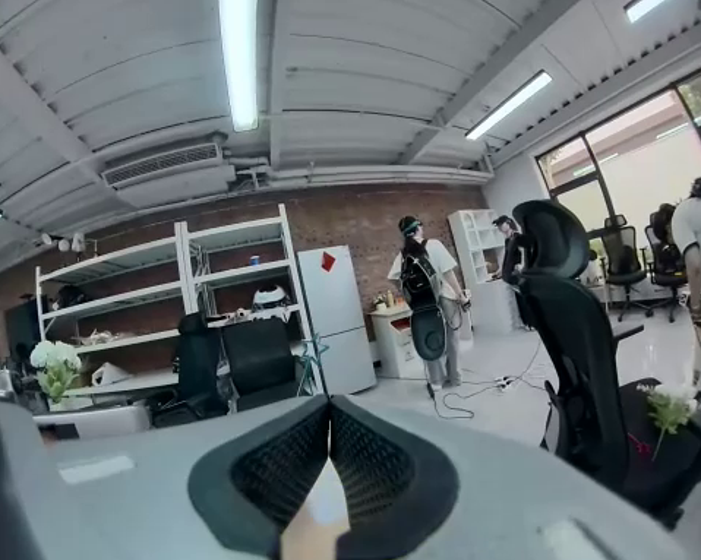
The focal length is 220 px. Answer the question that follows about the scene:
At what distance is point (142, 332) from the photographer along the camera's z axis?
1854mm

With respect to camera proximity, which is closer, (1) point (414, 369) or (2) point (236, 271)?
(2) point (236, 271)

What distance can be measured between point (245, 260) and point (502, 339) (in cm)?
332.7

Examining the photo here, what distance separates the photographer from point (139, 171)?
4.839 feet

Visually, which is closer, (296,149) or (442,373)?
(442,373)

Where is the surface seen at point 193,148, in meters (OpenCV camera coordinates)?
(-1.427, -1.248, 1.594)

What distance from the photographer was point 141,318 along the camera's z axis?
1.87 m

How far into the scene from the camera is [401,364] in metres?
2.23

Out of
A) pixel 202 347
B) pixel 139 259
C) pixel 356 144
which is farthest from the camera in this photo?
pixel 356 144

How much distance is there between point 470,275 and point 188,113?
3900mm

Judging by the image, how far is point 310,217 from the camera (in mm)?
2696

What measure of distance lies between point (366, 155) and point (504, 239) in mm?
2646

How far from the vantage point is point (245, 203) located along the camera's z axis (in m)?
2.46

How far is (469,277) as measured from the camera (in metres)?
3.15

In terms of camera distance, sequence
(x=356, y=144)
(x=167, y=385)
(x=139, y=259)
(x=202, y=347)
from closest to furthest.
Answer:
1. (x=202, y=347)
2. (x=167, y=385)
3. (x=139, y=259)
4. (x=356, y=144)

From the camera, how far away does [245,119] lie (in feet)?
4.40

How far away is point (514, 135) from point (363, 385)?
165.34 inches

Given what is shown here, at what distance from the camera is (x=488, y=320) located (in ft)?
9.48

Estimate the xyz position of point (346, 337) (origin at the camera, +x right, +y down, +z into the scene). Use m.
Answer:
(-0.038, 0.535, 2.025)

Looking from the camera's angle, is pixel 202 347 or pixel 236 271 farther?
pixel 236 271

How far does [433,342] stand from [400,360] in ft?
2.16

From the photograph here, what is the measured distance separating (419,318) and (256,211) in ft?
7.15

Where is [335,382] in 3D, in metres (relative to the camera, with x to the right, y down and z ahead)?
(-0.128, 0.959, 1.938)
